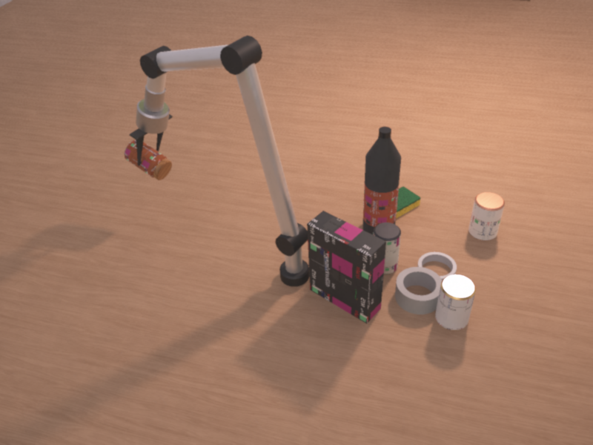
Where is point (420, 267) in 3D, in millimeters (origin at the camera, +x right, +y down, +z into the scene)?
(299, 108, 1334)

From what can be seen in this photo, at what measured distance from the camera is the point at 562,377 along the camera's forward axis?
1.14 m

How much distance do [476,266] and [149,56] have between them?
3.054ft

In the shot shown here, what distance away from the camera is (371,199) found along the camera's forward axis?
55.71 inches

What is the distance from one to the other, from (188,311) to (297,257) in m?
0.29

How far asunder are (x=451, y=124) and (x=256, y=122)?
1.01 m

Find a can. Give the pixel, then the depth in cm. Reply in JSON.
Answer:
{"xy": [455, 302], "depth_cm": 118.2}

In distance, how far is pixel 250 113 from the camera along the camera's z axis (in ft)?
3.67

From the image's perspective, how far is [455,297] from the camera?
3.864 feet

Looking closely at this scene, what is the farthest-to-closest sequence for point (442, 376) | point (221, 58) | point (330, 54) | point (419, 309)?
point (330, 54), point (419, 309), point (442, 376), point (221, 58)

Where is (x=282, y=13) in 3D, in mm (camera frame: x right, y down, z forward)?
(-69, -1052, 2789)

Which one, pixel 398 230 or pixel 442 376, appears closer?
pixel 442 376

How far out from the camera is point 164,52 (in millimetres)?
1232

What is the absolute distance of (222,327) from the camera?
4.213ft

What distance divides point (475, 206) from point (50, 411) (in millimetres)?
1096

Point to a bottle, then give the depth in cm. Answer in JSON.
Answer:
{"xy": [381, 182], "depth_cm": 136.7}

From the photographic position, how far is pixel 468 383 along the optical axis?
3.750ft

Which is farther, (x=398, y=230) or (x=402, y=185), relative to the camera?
(x=402, y=185)

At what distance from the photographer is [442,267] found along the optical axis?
139.7 cm
